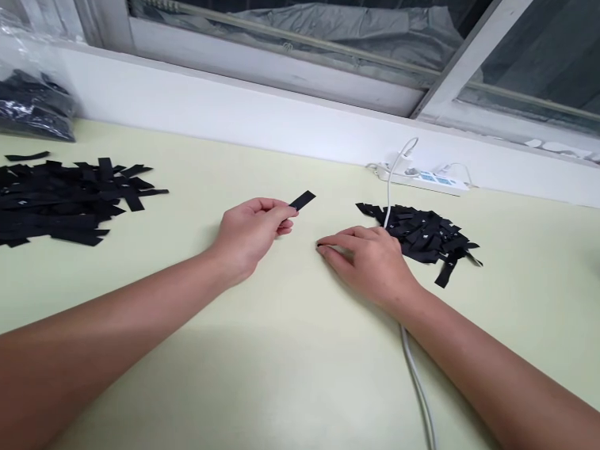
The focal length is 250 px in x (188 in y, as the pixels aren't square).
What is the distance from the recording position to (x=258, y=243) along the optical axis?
0.251m

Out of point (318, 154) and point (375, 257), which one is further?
point (318, 154)

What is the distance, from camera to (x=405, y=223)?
39.5 cm

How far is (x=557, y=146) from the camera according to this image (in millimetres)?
666

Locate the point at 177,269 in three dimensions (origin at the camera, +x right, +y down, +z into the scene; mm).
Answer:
(-106, 51, 223)

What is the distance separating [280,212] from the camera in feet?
0.908

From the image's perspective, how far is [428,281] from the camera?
352 millimetres

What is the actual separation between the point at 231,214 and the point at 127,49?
21.81 inches

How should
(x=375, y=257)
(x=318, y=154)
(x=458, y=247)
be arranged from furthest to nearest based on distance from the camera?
(x=318, y=154), (x=458, y=247), (x=375, y=257)

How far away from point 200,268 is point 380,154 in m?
0.545

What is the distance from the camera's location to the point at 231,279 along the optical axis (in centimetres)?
24.6

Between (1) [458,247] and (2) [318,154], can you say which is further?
(2) [318,154]

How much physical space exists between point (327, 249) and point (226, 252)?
5.61 inches

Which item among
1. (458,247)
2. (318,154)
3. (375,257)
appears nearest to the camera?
(375,257)

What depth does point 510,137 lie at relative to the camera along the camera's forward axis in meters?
0.636

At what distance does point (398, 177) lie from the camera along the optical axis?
22.20 inches

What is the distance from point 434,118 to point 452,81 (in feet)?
0.318

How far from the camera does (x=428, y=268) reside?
14.69 inches

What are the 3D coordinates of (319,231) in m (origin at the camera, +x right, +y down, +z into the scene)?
(0.030, 0.013, 0.389)

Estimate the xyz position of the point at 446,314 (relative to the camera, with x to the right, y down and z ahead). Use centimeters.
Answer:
(14.3, 11.4, 25.1)

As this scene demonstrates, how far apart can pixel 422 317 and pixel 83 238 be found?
36.9 centimetres

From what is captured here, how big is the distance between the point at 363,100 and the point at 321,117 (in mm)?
148
